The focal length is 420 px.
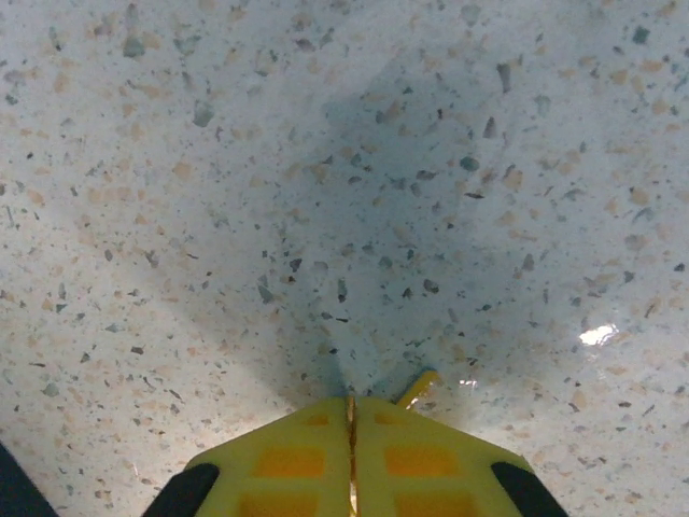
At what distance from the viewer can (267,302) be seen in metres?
0.089

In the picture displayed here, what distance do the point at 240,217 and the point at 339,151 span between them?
2.4 centimetres

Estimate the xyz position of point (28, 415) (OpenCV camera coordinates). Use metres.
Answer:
(-0.080, 0.039, 0.105)

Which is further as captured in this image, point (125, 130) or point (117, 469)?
point (117, 469)

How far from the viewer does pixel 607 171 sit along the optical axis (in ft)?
0.245

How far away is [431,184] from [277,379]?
0.176 feet

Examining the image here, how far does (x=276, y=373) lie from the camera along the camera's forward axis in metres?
0.094

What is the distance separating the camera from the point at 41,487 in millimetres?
112

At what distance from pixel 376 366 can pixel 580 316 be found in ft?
0.139

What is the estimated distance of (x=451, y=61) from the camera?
0.073 metres

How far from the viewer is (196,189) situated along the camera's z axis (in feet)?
0.276

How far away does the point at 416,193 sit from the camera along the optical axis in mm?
80

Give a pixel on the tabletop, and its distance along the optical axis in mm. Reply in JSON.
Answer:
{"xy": [323, 162], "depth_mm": 80}

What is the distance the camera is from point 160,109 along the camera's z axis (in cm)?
8.0

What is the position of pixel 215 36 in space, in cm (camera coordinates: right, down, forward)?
(-2.4, -4.1, 7.6)

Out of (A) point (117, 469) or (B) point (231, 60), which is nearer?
(B) point (231, 60)

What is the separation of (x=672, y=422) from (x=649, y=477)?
1.4 centimetres
